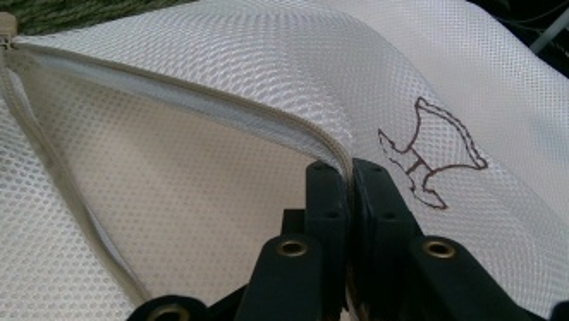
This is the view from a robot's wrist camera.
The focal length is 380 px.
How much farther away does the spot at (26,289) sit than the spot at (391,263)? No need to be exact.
97 mm.
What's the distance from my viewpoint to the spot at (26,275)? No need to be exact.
175 mm.
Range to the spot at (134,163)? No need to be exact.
212 mm.
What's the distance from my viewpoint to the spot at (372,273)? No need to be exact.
77 mm.
